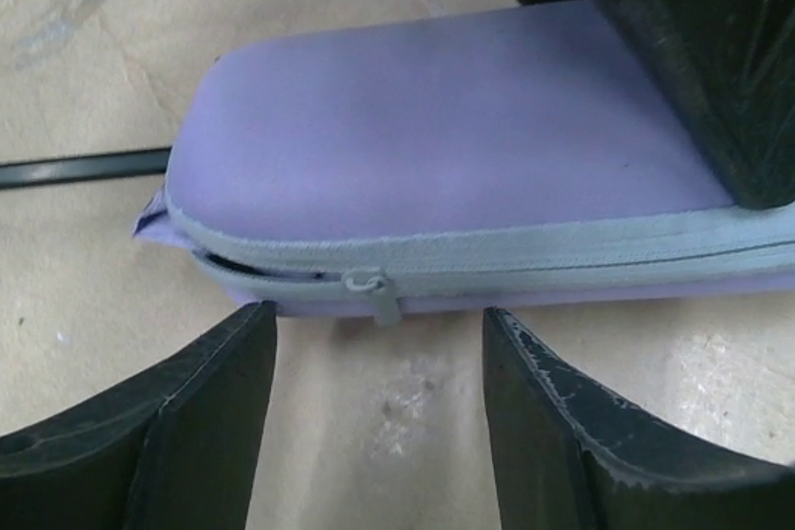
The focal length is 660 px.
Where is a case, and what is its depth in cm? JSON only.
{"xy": [486, 137], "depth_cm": 13.2}
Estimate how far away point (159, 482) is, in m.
0.080
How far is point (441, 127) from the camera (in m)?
0.133
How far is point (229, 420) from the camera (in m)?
0.110
